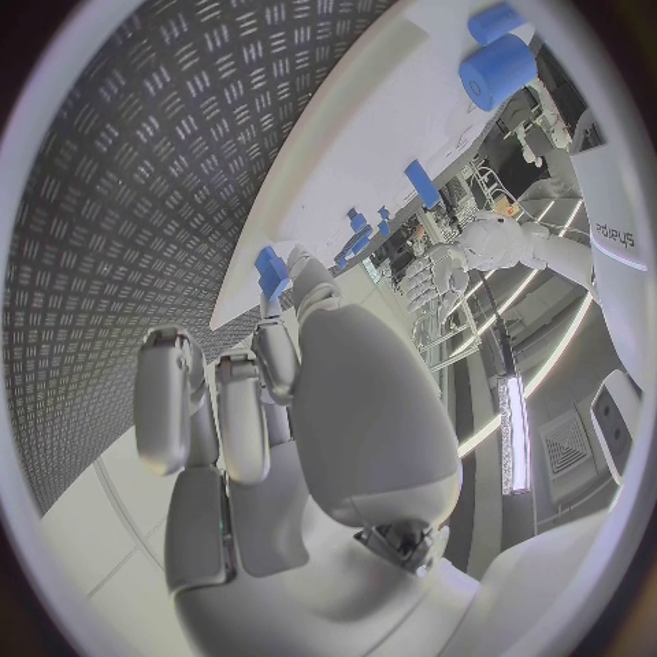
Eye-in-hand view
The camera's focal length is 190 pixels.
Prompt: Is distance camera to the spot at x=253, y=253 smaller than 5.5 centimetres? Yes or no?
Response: no

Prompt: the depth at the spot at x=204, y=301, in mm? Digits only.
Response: 127

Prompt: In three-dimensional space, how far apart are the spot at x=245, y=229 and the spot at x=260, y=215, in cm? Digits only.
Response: 1.4

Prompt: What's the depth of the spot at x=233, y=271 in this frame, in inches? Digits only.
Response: 4.6

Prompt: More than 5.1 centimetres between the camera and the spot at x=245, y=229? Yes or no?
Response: yes

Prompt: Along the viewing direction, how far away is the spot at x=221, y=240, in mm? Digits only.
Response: 93

